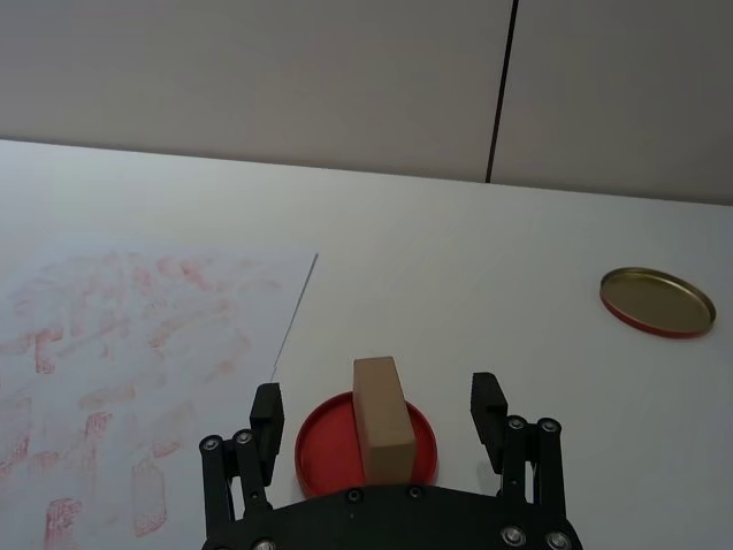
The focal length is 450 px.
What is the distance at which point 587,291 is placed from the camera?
0.31 metres

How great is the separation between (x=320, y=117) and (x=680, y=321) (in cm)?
34.4

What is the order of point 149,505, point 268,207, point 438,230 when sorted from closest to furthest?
point 149,505 < point 438,230 < point 268,207

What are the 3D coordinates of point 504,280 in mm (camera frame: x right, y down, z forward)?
(99, 4, 324)

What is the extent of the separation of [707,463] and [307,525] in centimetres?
20.7

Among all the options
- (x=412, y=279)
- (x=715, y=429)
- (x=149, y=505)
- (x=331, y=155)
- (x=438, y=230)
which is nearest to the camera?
(x=149, y=505)

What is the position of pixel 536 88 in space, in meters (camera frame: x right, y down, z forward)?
(0.147, -0.161, 0.389)

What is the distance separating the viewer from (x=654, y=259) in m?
0.34

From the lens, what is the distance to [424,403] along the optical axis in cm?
23.9

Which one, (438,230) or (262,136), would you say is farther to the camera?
(262,136)

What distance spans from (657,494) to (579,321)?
11.2 centimetres

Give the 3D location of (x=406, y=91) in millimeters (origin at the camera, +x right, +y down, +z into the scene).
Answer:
(37, -167, 412)

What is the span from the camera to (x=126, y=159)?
19.10 inches

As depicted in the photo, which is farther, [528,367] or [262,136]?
[262,136]

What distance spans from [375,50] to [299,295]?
23.5 centimetres

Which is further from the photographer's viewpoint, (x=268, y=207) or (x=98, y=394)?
(x=268, y=207)

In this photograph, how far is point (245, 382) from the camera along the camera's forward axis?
9.84 inches

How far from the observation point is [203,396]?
0.24m

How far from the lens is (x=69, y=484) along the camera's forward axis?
202 mm

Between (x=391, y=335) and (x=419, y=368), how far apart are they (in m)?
0.03

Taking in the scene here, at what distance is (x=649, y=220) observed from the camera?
0.39 metres

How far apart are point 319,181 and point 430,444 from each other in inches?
11.61

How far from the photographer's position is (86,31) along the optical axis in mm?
438
